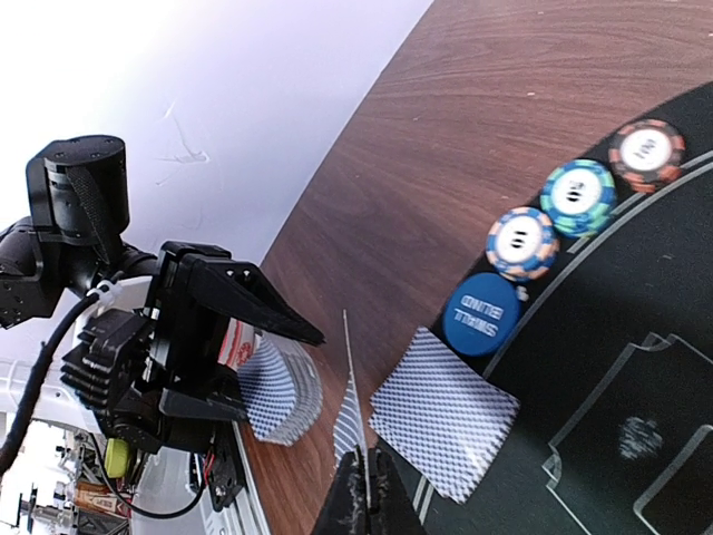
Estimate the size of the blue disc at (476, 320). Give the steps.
True size ≈ 4.8 cm
Edges: (456, 351), (504, 279)
Apparent size = √((504 - 456)² + (351 - 279)²) = 87 px
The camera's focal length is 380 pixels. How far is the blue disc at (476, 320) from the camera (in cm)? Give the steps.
Depth = focal length × true size / apparent size = 380 × 4.8 / 87 = 21.0 cm
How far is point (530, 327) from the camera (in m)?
0.178
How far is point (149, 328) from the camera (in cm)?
16.6
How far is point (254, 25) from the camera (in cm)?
42.5
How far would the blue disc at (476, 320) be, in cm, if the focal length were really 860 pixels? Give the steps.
Depth = focal length × true size / apparent size = 860 × 4.8 / 87 = 47.4 cm
